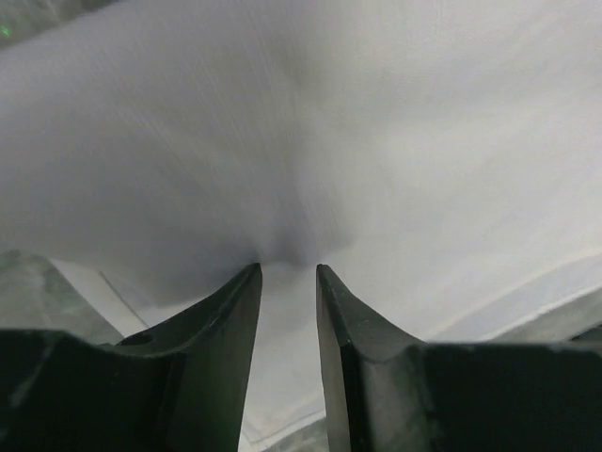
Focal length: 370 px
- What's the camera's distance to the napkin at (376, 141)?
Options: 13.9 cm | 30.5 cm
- 13.9 cm
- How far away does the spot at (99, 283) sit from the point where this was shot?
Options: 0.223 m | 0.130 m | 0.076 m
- 0.130 m
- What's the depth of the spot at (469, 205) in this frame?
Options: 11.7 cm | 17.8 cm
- 17.8 cm
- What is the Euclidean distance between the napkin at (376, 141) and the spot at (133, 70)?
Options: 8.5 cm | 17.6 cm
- 8.5 cm
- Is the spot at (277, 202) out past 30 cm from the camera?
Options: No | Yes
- No
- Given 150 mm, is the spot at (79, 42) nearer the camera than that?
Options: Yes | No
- Yes
